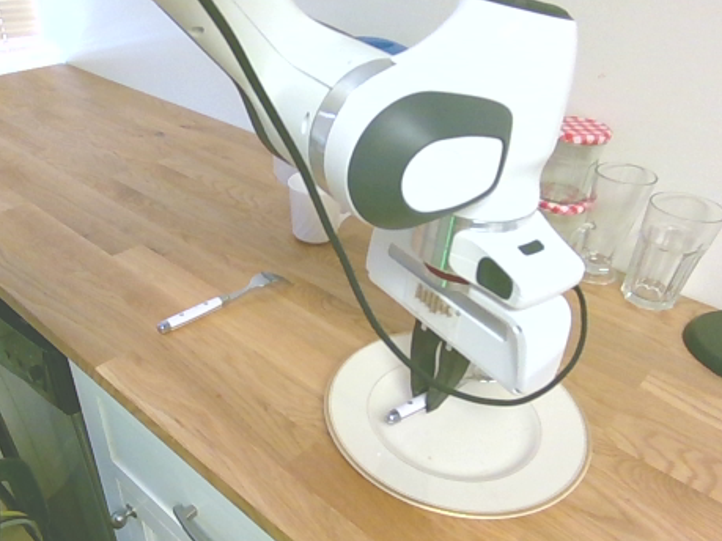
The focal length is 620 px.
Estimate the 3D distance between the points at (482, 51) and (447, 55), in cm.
2.1
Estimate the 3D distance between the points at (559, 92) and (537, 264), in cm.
10.9
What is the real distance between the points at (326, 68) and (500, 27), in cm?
10.3
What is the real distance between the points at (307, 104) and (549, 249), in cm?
19.6
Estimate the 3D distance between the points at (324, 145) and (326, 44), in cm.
8.2
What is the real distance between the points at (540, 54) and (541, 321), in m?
0.170
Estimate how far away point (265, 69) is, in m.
0.407
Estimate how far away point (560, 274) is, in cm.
42.1
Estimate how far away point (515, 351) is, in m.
0.454
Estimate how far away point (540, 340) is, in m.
0.432
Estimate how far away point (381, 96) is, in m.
0.345
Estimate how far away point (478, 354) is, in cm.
48.9
